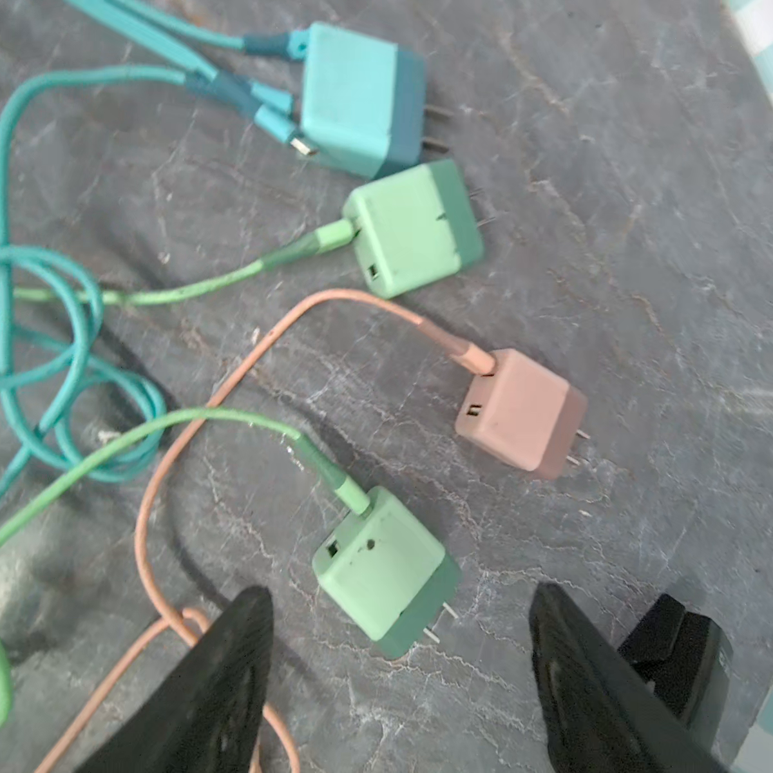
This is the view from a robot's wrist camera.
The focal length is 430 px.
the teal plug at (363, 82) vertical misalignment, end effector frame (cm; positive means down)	-11
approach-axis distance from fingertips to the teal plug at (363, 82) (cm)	13
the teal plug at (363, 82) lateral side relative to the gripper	left
